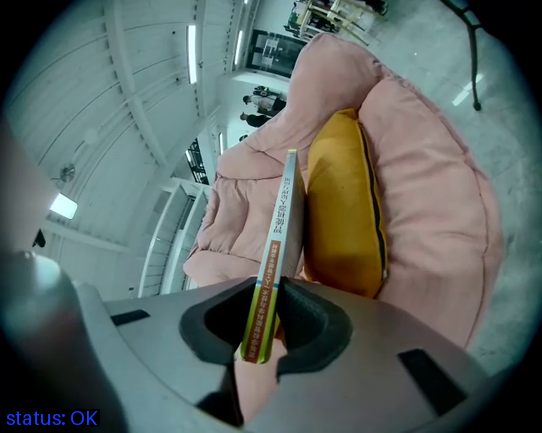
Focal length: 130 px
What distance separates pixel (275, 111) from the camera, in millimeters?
3251 mm
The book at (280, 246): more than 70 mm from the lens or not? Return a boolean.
true
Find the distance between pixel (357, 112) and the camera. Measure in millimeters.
192 mm
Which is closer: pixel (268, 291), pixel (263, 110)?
pixel (268, 291)
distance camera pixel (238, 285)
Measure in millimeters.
85 mm
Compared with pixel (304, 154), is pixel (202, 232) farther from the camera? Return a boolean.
true
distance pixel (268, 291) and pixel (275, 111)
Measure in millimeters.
4502 mm
